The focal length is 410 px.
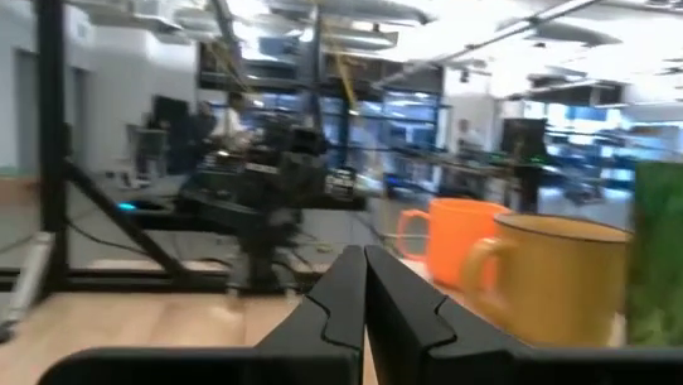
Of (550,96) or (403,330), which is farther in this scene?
(550,96)

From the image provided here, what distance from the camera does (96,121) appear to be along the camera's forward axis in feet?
15.252

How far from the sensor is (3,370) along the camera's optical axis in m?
0.477

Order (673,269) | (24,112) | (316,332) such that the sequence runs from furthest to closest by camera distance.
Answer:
(24,112)
(673,269)
(316,332)

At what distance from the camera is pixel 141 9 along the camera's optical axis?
453.6cm

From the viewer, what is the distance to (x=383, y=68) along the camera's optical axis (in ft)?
17.522

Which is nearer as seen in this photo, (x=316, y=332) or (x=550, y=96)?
(x=316, y=332)

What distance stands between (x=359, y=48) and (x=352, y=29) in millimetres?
250

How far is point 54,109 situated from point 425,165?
16.204 feet

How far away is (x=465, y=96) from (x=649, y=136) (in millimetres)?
2089

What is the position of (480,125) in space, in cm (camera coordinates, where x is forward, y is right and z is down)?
(519.8, 174.8, -84.0)

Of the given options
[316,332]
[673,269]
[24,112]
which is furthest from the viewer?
[24,112]

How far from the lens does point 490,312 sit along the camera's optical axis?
355mm

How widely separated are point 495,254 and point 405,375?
301 mm

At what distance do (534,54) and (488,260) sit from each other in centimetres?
539.7

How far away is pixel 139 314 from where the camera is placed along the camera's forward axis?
64.5 cm

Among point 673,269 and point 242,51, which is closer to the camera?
point 673,269

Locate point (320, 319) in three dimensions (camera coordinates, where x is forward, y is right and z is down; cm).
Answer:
(6.7, -0.3, 2.1)

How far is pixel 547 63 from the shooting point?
195.69 inches

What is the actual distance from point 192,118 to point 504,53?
12.842 ft

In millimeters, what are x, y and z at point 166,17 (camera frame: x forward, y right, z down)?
(4590, -1993, -2000)

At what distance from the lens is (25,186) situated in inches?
165.41

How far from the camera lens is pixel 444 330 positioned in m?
0.064
